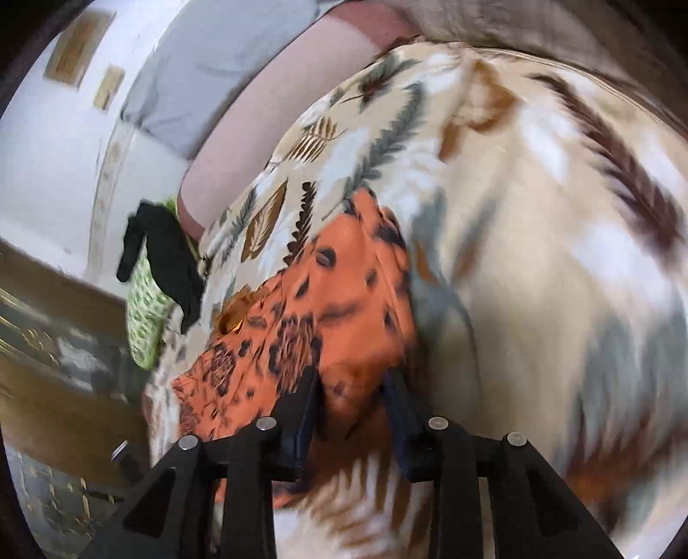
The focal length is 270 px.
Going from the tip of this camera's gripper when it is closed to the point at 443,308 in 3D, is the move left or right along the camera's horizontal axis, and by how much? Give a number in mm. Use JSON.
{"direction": "right", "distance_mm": 60}

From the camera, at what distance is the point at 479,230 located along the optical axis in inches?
6.12

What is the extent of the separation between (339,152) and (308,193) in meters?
0.079

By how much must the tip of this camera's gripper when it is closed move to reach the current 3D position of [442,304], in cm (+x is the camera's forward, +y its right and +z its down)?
(3.4, 6.0, -3.5)

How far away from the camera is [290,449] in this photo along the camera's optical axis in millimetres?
71

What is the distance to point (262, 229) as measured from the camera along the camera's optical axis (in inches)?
17.53

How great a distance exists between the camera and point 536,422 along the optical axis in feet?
0.322

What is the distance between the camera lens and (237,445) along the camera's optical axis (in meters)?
0.065

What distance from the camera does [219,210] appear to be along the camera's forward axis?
617mm

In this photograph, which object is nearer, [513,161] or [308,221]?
[513,161]

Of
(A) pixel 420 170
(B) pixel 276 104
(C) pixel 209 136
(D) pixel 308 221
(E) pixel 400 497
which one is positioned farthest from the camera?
(C) pixel 209 136

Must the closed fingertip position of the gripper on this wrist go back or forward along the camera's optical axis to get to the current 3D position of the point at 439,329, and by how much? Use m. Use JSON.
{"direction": "forward", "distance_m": 0.029}

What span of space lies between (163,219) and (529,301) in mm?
905

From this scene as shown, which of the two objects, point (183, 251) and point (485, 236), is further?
point (183, 251)

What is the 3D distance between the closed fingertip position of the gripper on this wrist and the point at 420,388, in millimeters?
52

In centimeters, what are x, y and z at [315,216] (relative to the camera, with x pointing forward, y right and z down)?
(33.2, -4.3, -11.1)

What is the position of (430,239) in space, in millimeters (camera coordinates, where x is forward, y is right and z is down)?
(189, 62, -47)

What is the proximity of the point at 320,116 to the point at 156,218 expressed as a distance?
0.605 m

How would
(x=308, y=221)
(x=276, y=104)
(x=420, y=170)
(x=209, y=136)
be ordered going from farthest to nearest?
(x=209, y=136) → (x=276, y=104) → (x=308, y=221) → (x=420, y=170)

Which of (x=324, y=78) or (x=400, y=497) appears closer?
(x=400, y=497)

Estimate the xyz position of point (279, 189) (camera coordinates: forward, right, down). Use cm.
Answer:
(44.9, -12.8, -20.9)

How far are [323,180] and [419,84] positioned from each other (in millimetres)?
208

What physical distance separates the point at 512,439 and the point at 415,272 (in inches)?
5.59

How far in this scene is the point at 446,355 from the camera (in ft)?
0.487

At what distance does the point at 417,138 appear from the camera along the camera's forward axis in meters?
0.240

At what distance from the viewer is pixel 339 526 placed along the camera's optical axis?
5.67 inches

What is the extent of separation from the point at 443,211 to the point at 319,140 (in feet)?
1.143
